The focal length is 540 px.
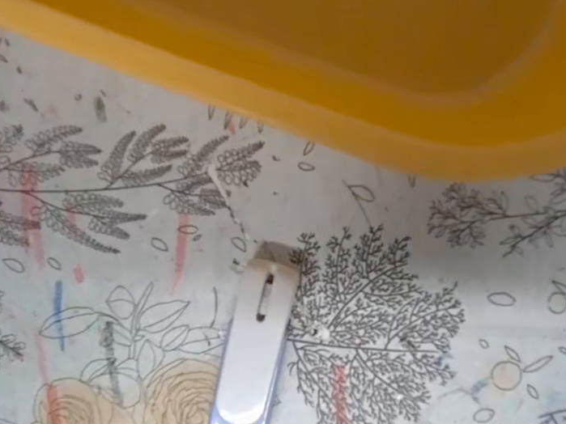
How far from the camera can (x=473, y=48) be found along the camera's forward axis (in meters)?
0.150

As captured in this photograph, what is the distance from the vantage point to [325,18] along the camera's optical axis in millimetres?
156

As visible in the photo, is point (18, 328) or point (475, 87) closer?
point (475, 87)

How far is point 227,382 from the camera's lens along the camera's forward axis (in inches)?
6.40

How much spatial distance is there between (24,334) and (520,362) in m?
0.158

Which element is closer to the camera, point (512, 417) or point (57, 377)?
point (512, 417)

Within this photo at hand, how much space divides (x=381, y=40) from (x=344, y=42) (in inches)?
0.41

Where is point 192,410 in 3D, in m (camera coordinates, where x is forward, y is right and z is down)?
(0.176, -0.029, 0.061)

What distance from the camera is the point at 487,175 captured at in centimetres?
9.3

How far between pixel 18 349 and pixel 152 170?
72 millimetres

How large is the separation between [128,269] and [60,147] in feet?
0.130

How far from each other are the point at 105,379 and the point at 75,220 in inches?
1.92

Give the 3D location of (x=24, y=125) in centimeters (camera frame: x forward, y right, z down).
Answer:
(17.7, -7.7, -2.3)

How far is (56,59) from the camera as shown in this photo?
0.174 meters

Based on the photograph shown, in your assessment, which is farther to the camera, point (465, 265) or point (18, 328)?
point (18, 328)

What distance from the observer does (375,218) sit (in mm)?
162

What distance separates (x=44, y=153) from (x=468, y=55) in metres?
0.128

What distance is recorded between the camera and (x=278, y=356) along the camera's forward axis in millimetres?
161

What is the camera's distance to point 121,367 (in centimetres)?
17.9

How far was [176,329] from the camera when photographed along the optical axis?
0.175 meters

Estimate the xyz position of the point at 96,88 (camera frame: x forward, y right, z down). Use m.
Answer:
(0.172, -0.054, -0.033)
